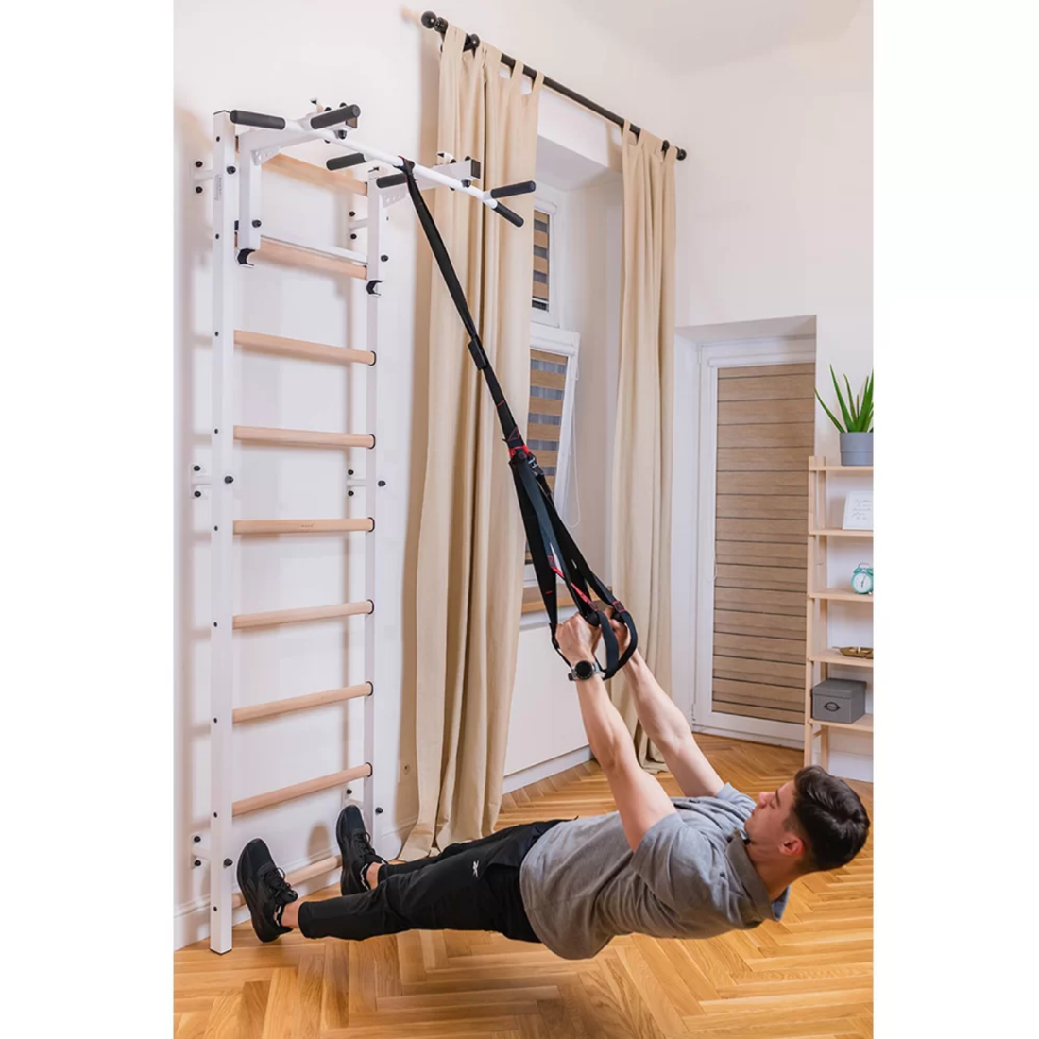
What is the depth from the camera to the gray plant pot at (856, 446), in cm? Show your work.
Edge pixels: (855, 431), (855, 466)
Physical size parallel to the image plane ≈ 14.2 cm
Size in pixels = 466 - 431 = 35 px
Focal length ≈ 930 px
Depth = focal length * physical size / size in pixels = 930 * 14.2 / 35 = 377.3 cm
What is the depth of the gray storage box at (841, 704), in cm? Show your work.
Edge pixels: (811, 700), (865, 700)
Physical size parallel to the image plane ≈ 22.2 cm
Size in pixels = 865 - 811 = 54 px
Depth = focal length * physical size / size in pixels = 930 * 22.2 / 54 = 382.3 cm
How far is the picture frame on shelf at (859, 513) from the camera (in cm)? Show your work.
Edge pixels: (857, 490), (857, 530)
Physical size parallel to the image plane ≈ 16.8 cm
Size in pixels = 530 - 490 = 40 px
Depth = focal length * physical size / size in pixels = 930 * 16.8 / 40 = 390.6 cm
